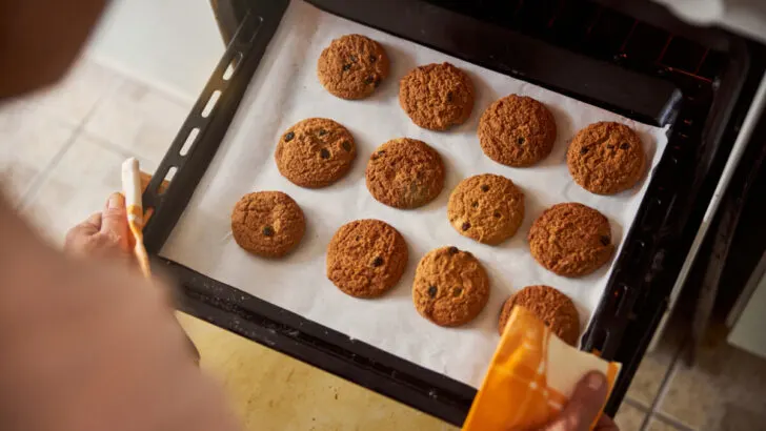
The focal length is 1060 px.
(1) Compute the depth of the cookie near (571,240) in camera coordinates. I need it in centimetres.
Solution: approximately 87.0cm
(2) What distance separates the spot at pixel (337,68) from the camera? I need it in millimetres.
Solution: approximately 930mm
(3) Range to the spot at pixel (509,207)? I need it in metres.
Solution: approximately 0.886m
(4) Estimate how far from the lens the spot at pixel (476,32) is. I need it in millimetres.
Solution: approximately 886mm
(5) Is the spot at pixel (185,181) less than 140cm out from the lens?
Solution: yes
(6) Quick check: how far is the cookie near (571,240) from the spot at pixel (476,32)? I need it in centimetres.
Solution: approximately 19.2cm
